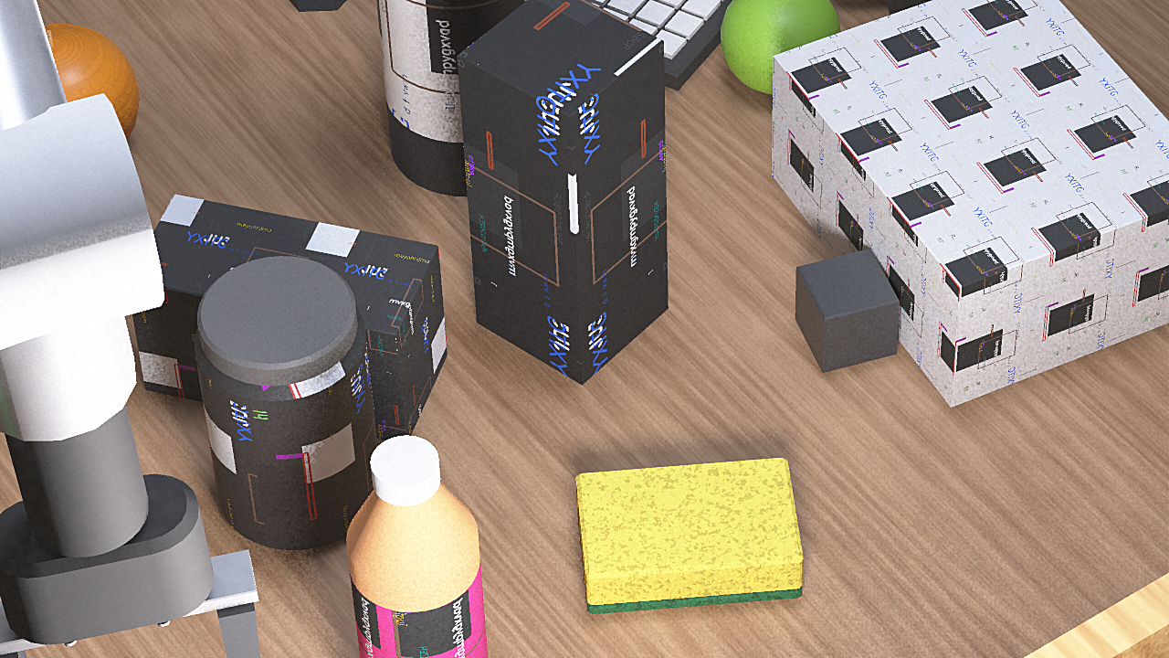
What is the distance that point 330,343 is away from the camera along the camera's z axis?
5.275ft

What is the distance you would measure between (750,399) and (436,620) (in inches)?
10.97

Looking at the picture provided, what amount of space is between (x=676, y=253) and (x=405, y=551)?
0.366 metres

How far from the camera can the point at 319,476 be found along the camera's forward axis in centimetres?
165.3

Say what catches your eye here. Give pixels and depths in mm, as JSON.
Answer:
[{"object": "sponge", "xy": [689, 535], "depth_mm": 1656}, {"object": "cube", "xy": [847, 310], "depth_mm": 1742}]

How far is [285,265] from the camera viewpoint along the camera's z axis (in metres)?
1.645

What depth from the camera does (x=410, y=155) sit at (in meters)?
1.863

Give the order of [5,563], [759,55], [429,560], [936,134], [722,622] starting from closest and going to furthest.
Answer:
[5,563] → [429,560] → [722,622] → [936,134] → [759,55]

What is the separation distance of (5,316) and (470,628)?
0.510 metres

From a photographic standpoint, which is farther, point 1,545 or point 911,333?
point 911,333

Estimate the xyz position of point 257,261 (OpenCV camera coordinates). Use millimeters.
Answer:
(-157, -32, 1647)

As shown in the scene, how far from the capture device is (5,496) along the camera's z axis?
5.662 feet

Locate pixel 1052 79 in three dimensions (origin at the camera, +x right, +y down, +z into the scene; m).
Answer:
(0.243, -0.130, 1.789)

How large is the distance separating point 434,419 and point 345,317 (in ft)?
0.487

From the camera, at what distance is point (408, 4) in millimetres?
1778

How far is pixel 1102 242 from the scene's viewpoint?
5.623 feet

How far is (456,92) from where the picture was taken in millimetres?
1813

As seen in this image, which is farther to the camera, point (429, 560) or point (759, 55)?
point (759, 55)
